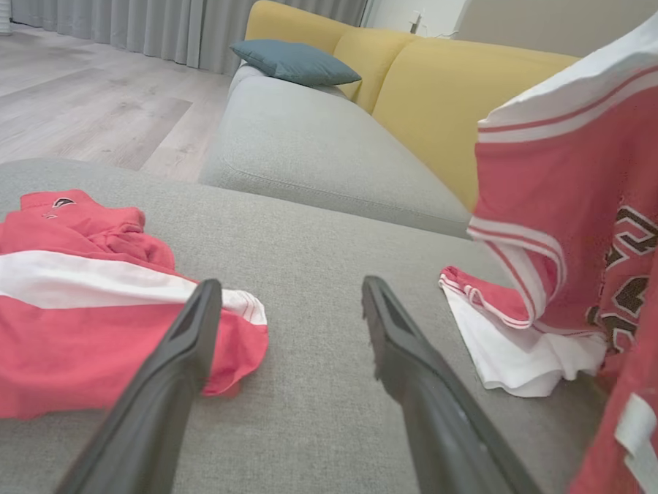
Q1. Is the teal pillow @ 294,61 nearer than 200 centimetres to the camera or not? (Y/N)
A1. Y

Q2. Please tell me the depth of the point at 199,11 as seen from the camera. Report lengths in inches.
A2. around 119.3 inches

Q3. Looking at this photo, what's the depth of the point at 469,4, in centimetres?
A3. around 166.8 centimetres

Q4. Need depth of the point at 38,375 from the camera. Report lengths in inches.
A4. around 5.4 inches

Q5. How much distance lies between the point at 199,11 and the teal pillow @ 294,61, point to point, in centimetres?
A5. around 216.1 centimetres

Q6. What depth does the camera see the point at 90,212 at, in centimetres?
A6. around 23.0 centimetres

